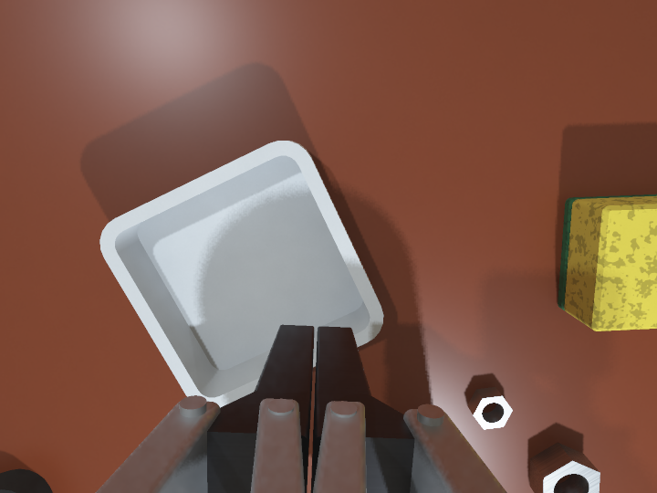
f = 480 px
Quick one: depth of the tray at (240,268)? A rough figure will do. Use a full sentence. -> The camera is separated from the tray at (240,268) by 25 cm.
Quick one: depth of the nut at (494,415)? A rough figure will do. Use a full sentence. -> The camera is separated from the nut at (494,415) by 27 cm.
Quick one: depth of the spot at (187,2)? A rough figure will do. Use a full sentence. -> The camera is separated from the spot at (187,2) by 22 cm.
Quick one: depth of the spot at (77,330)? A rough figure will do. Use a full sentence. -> The camera is separated from the spot at (77,330) by 26 cm.
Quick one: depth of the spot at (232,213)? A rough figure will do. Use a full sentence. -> The camera is separated from the spot at (232,213) by 24 cm.
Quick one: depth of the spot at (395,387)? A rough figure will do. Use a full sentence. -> The camera is separated from the spot at (395,387) by 27 cm.
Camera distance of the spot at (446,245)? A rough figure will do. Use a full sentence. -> By my estimate, the spot at (446,245) is 25 cm from the camera.
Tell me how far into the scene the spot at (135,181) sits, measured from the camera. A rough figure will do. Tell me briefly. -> The depth of the spot at (135,181) is 24 cm.
